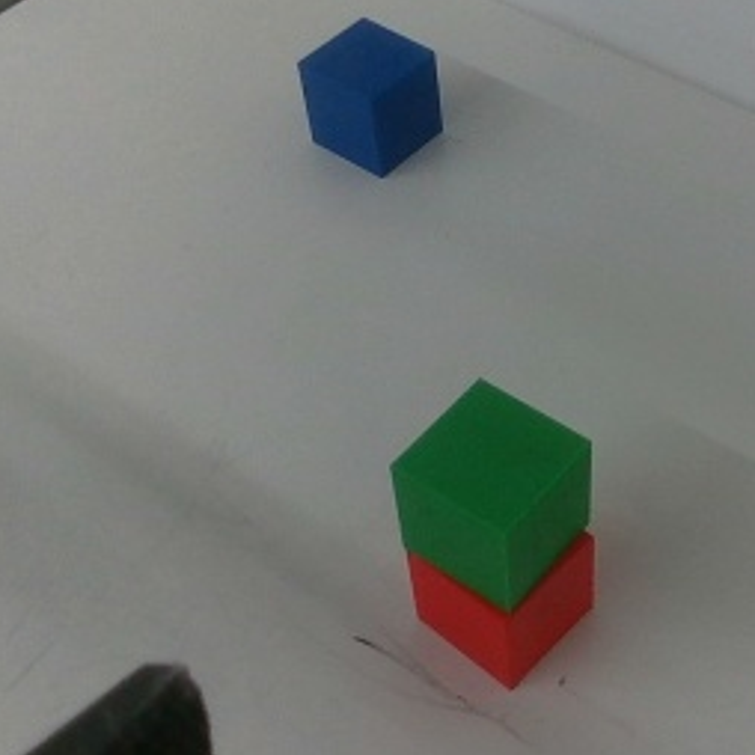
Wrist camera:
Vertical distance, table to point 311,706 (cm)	0.0
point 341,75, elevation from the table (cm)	5.3
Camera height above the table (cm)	46.3
